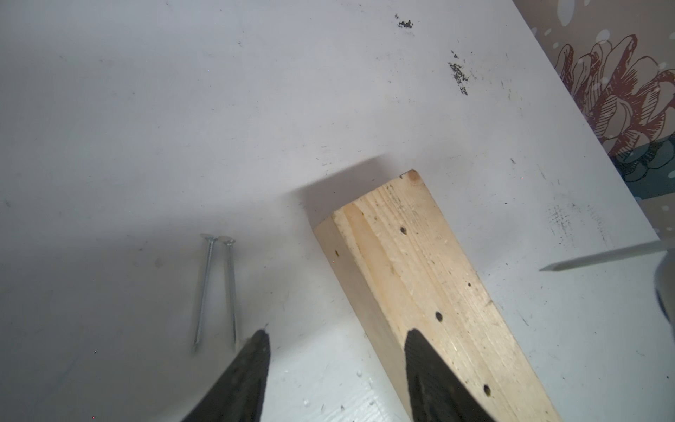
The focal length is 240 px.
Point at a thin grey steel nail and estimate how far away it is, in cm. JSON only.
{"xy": [209, 239], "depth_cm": 14.5}
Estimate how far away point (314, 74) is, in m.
0.220
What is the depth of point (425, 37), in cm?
30.9
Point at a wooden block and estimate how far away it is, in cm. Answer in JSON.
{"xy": [411, 283], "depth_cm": 14.3}
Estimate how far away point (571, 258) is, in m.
0.280
